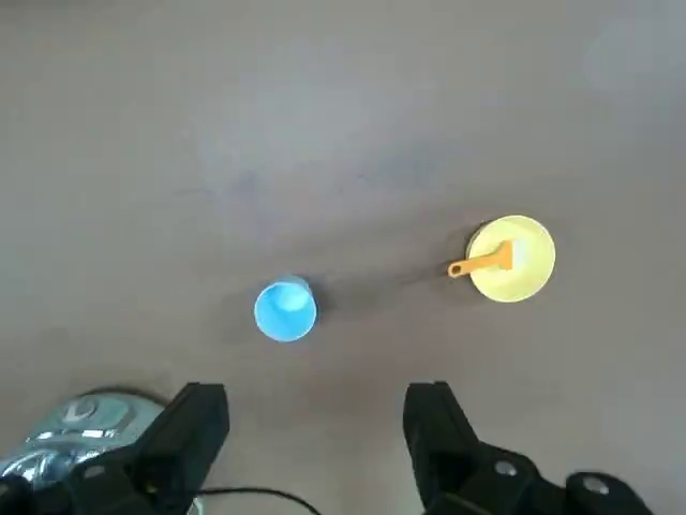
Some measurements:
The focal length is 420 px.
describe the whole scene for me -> Looking down at a plain greyish-brown surface with a blue cup near the middle and a round yellow container to its right, which has an orange-handled tool in or across it. Two black gripper fingers come in from the bottom edge. A shiny, pale teal rounded object sits at the lower left, and a thin dark cable runs along the bottom.
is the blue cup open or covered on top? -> open, no lid
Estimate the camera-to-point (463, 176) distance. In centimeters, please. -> Close to 57.3 centimetres.
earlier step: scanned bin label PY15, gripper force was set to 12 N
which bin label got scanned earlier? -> The scanned bin label was PY15.
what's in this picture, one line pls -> A gripper's view of a blue cup and a yellow container with an orange-handled tool, on a plain greyish-brown surface.
